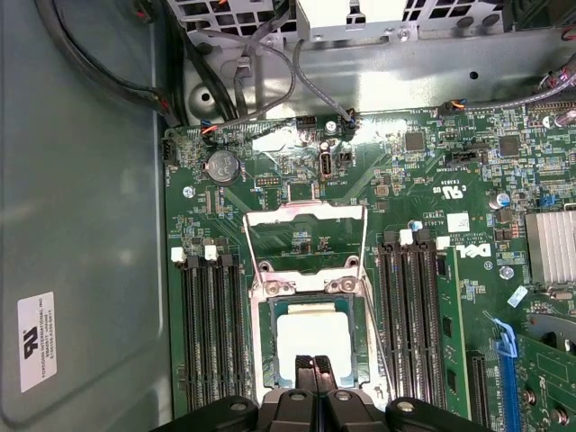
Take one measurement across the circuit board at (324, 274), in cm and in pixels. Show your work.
Actual size ≈ 22.4 cm
Endpoints: (169, 280), (529, 267)
Size in pixels = √((529 - 169)² + (280 - 267)²) = 360 px
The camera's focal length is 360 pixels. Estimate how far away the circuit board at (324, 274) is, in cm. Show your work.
Depth = focal length × actual size / size in pixels = 360 × 22.4 / 360 = 22.4 cm
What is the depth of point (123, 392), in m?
0.17
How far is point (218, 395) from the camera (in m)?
0.22
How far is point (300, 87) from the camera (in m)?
0.25
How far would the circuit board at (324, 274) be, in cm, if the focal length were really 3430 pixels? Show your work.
Depth = focal length × actual size / size in pixels = 3430 × 22.4 / 360 = 213.4 cm
